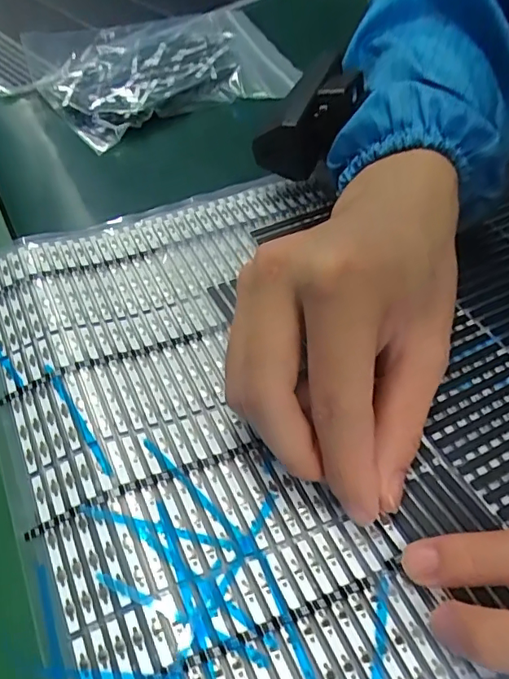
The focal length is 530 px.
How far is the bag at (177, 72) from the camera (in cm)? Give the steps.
Edges: (42, 95), (293, 65)
Real span ≈ 18.5 cm
Span in the image = √((293 - 42)² + (95 - 65)²) = 253 px
Distance from the camera = focal length × real span / span in the image = 530 × 18.5 / 253 = 38.8 cm
